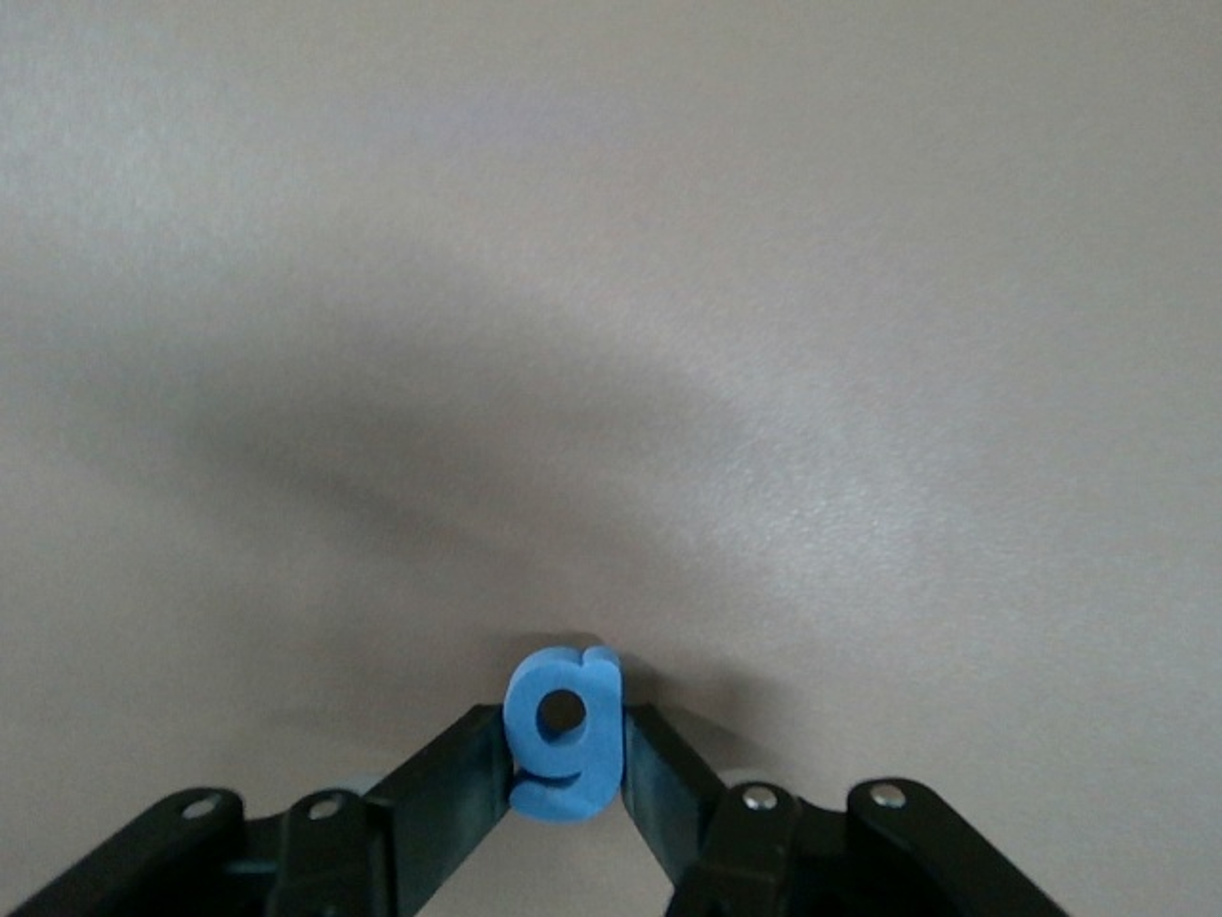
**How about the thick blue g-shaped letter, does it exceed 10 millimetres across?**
Yes.

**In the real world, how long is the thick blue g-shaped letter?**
Around 32 millimetres.

